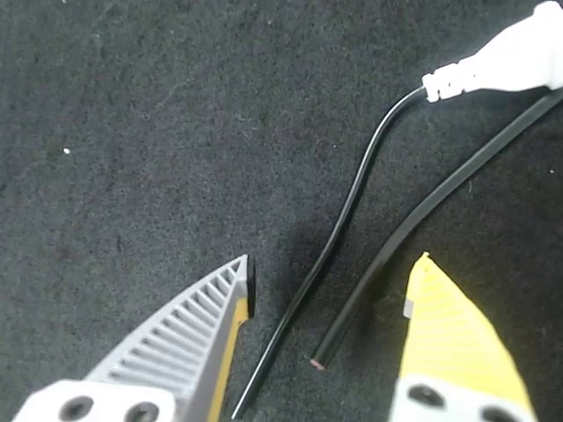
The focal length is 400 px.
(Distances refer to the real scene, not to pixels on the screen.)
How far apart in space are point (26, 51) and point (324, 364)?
160mm

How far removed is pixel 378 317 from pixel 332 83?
0.271 ft

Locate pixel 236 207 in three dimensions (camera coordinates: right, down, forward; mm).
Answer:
(-13, 1, 144)

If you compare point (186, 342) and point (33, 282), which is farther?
point (33, 282)

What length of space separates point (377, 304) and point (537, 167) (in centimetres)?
6.9

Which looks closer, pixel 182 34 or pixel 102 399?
pixel 102 399

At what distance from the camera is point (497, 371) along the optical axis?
0.257 feet

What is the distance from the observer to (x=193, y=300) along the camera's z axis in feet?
0.346

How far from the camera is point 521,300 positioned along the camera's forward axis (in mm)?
132

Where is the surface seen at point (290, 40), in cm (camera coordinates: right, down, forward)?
(0.7, -5.8, 14.0)

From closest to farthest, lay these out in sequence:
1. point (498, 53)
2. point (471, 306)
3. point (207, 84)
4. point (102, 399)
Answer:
1. point (102, 399)
2. point (471, 306)
3. point (498, 53)
4. point (207, 84)

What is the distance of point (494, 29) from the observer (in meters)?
0.132

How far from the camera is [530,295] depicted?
132mm

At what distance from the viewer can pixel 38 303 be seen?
154 millimetres

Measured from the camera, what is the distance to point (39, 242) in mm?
154

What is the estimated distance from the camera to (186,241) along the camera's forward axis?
0.146 m

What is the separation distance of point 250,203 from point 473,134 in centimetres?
7.9

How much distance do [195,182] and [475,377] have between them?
10.4 cm

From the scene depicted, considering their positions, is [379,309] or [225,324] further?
[379,309]

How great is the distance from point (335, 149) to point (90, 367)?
0.123m

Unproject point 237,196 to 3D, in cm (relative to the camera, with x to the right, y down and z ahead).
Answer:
(-1.3, -0.4, 14.4)

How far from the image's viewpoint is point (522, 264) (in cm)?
13.2

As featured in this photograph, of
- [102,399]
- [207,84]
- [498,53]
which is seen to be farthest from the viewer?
[207,84]
